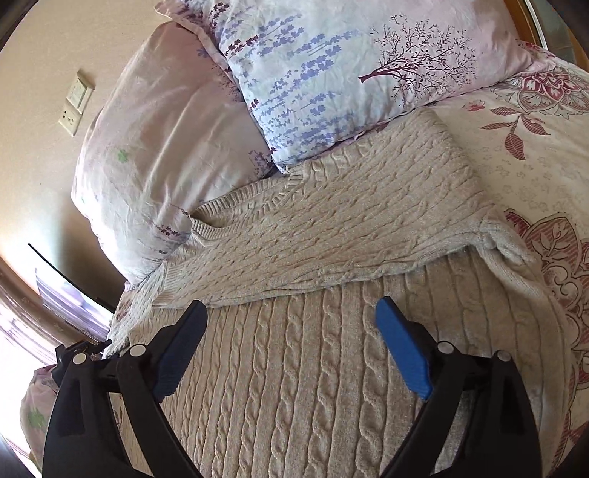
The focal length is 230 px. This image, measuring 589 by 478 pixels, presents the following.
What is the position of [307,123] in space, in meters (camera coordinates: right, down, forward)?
(0.015, -0.128, 0.236)

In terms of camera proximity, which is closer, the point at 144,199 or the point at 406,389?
the point at 406,389

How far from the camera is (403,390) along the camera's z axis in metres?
0.080

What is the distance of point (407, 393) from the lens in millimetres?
78

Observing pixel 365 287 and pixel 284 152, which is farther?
pixel 284 152

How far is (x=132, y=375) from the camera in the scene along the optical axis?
5.2 cm

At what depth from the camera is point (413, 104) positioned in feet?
0.646

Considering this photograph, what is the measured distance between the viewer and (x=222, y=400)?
0.439 ft

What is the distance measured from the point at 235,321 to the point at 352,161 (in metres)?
0.186

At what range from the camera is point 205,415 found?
13.2cm

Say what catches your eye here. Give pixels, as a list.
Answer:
- floral bedspread (537,174)

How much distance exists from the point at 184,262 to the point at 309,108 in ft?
0.925

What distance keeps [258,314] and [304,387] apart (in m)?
0.074

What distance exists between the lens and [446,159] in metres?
0.122

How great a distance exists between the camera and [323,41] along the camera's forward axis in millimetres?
175

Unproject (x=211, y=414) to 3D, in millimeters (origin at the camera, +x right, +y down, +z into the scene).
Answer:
(-62, 133, 130)

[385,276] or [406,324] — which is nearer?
[406,324]

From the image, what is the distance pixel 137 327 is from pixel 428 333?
405mm
